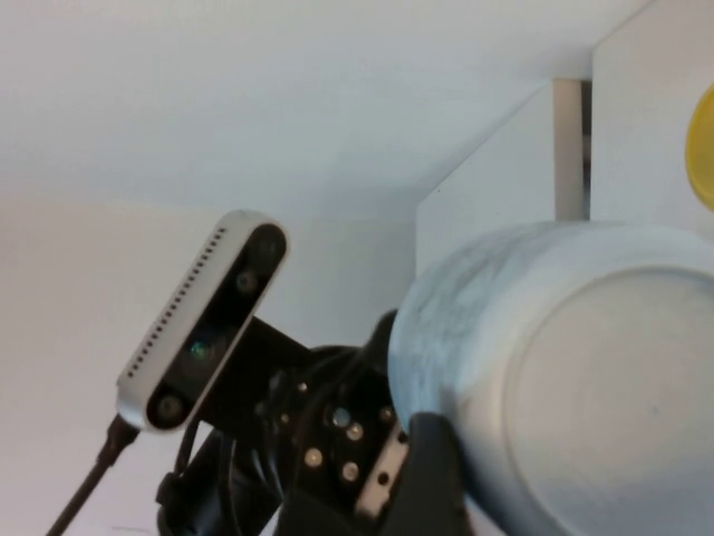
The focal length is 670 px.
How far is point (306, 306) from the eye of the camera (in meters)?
1.553

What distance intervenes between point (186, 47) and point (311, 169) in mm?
474

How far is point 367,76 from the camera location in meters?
0.769

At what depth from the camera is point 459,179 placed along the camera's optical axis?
3.663ft

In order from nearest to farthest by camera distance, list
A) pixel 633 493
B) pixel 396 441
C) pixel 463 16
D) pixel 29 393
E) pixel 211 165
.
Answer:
pixel 633 493 < pixel 396 441 < pixel 463 16 < pixel 211 165 < pixel 29 393

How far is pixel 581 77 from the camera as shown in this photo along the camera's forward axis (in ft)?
2.496

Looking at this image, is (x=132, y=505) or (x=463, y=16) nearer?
(x=463, y=16)

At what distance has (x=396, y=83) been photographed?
0.787m

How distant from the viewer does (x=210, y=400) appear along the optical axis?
23.9 cm

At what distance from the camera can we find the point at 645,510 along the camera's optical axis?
10.5 centimetres

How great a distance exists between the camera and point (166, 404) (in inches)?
8.45

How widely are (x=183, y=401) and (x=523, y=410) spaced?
5.59 inches

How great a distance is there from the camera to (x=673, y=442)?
0.349 ft

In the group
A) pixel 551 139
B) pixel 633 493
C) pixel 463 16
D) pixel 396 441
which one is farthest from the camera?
pixel 551 139

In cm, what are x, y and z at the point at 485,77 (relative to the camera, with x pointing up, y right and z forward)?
(23.7, 15.3, 76.6)

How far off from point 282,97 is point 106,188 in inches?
25.80

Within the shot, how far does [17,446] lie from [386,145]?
1006 millimetres

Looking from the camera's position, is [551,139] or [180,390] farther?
[551,139]

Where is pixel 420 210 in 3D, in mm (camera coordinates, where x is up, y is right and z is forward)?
(155, 142, 1376)

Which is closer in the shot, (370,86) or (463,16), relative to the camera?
(463,16)

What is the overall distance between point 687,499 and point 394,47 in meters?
0.645

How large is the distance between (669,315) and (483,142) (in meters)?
0.936

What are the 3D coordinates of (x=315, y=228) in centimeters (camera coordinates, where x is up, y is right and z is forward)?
(13.6, -8.4, 157.3)
